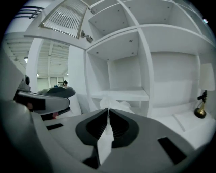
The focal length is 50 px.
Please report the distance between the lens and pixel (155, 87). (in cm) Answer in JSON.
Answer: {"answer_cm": 33.8}
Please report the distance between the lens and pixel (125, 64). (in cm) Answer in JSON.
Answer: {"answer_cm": 43.0}
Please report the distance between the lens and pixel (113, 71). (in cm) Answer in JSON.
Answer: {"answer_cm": 49.2}
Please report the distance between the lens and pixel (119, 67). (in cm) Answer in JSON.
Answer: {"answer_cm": 45.9}
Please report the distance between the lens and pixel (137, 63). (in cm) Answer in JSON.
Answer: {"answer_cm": 37.9}
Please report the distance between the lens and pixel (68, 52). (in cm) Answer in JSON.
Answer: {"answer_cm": 180.2}
